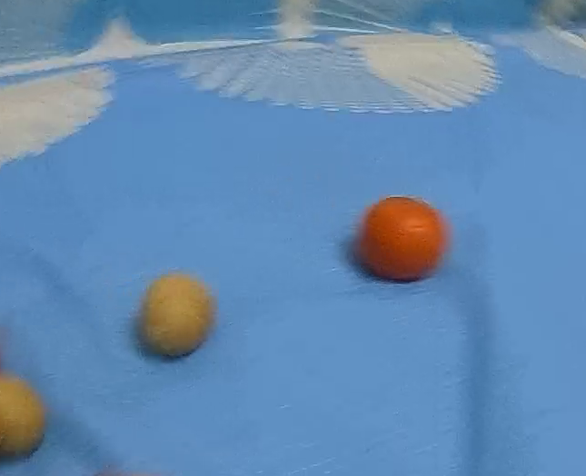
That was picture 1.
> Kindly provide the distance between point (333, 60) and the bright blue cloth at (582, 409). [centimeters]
34.7
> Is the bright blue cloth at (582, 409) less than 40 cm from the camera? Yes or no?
yes
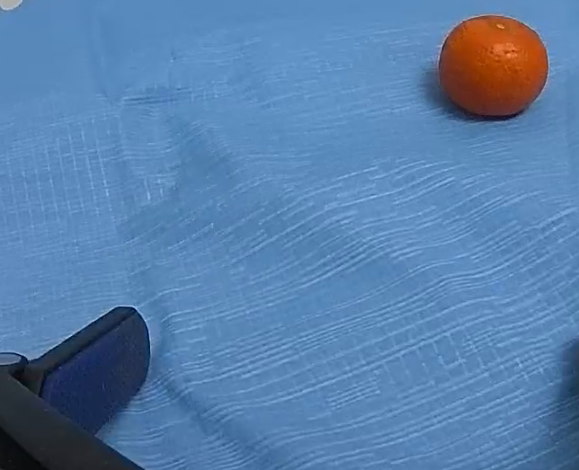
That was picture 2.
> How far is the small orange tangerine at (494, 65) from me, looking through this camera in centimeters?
19.8
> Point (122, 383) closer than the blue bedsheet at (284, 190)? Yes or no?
yes
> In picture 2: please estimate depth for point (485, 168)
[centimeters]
18.8
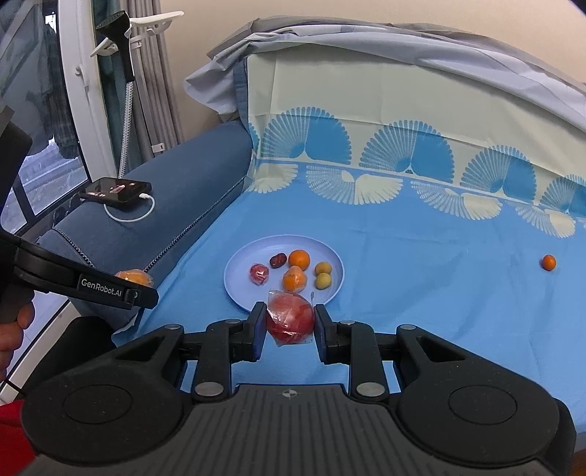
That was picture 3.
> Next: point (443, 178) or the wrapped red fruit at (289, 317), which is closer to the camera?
wrapped red fruit at (289, 317)
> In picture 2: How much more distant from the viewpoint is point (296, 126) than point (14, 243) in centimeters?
3.1
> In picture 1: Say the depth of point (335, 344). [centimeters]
22.9
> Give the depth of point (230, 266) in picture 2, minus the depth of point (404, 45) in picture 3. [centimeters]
-36.5
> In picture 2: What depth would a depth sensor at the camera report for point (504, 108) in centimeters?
20.2
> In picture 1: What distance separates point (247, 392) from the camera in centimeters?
20.6
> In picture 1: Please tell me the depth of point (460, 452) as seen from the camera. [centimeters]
18.7
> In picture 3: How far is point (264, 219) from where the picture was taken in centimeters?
63.2
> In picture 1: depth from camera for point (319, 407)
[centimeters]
20.2
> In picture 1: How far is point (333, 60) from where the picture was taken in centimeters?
49.1
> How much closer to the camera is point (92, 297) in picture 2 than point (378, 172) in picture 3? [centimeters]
57.4
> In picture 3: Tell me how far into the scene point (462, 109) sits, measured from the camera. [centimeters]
57.9
